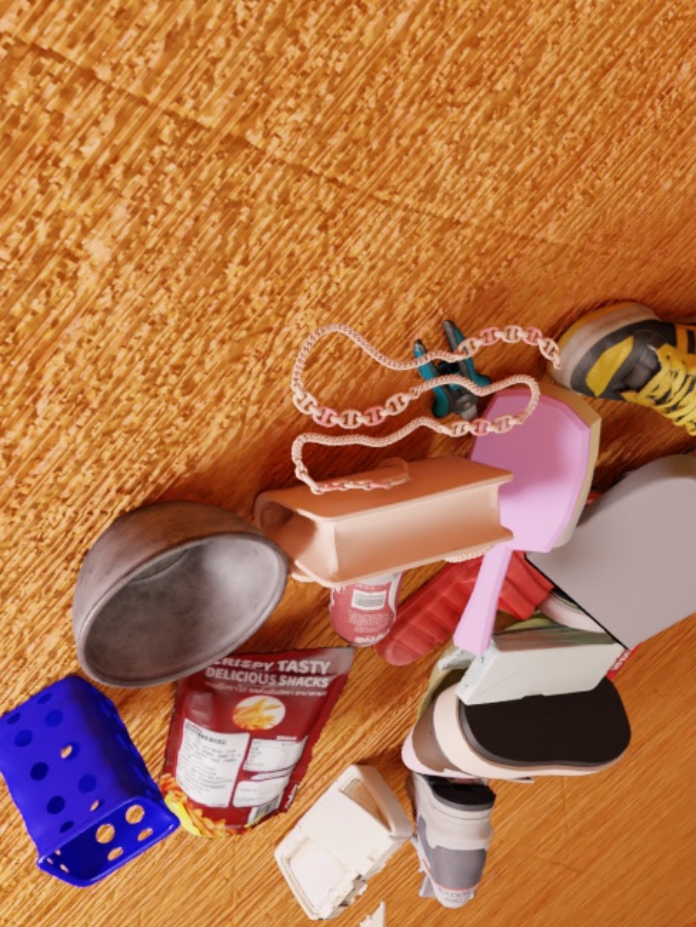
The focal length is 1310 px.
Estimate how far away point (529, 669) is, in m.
1.18
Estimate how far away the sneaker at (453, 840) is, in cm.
132.5
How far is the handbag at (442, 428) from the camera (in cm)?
90.1
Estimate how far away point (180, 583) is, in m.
0.83
